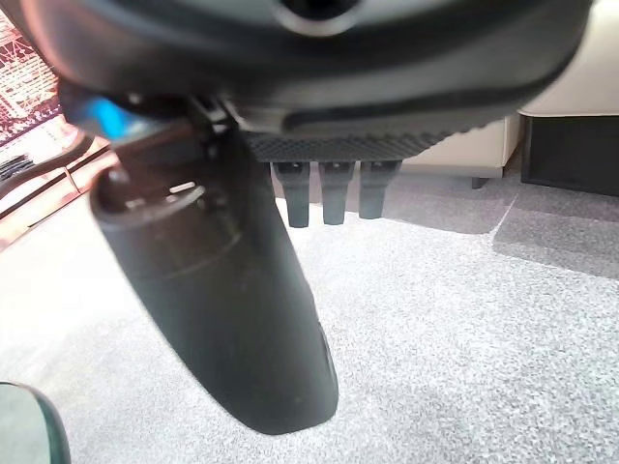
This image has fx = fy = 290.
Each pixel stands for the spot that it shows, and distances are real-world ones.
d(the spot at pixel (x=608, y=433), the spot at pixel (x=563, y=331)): 13 centimetres
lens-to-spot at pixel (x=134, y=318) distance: 86 centimetres
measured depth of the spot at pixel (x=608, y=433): 32 centimetres
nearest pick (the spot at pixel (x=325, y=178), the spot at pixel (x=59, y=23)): The spot at pixel (x=59, y=23)
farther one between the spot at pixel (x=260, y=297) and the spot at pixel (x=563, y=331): The spot at pixel (x=563, y=331)
